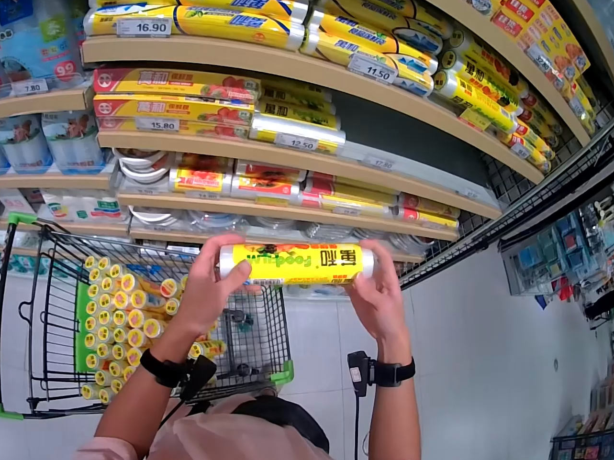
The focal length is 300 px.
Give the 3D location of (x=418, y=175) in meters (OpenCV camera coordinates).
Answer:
(0.297, -0.148, 0.740)

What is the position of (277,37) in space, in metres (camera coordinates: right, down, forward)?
(-0.037, -0.305, 0.395)

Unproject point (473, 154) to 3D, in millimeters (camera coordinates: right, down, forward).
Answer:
(666, -310, 1018)

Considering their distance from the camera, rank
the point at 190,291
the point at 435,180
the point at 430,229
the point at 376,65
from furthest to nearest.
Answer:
the point at 430,229, the point at 435,180, the point at 376,65, the point at 190,291

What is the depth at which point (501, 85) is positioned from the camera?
1.625ft

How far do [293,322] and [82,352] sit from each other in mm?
1155

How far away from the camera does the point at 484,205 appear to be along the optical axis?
857mm

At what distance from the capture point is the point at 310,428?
50.2 cm

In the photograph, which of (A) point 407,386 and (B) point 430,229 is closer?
(A) point 407,386

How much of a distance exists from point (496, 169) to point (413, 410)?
0.964 metres

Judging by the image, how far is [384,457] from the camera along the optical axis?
34.6 centimetres

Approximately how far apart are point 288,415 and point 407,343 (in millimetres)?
300

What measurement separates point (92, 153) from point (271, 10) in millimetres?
525

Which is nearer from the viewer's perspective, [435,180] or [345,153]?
[345,153]

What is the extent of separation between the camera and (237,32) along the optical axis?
0.376m

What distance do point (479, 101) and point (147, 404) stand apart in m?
0.796

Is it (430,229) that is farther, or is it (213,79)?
(430,229)

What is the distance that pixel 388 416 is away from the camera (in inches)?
14.51

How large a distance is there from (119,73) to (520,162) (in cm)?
99.2

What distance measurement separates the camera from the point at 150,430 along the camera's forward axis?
0.943ft

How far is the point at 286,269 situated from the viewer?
38.5cm

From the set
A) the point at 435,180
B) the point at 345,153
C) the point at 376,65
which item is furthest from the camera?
the point at 435,180

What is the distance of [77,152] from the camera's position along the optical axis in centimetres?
54.1
